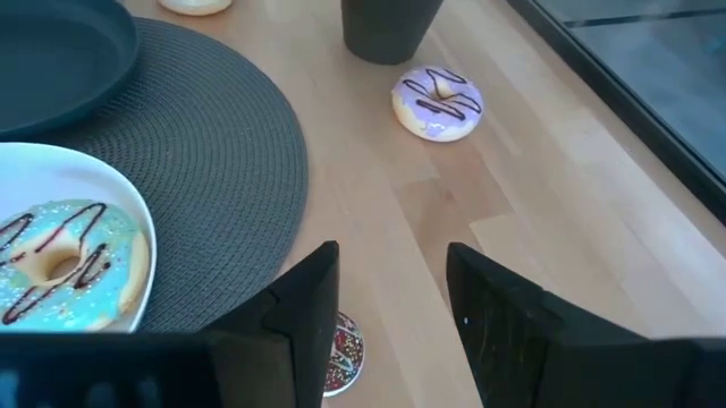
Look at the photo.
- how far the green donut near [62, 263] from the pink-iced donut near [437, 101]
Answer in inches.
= 11.5
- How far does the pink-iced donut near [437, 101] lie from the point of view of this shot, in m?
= 0.322
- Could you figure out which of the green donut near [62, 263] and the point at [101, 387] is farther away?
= green donut near [62, 263]
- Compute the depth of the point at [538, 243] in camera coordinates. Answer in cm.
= 28.9
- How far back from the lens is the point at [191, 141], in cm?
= 29.4
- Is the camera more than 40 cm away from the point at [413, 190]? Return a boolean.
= false
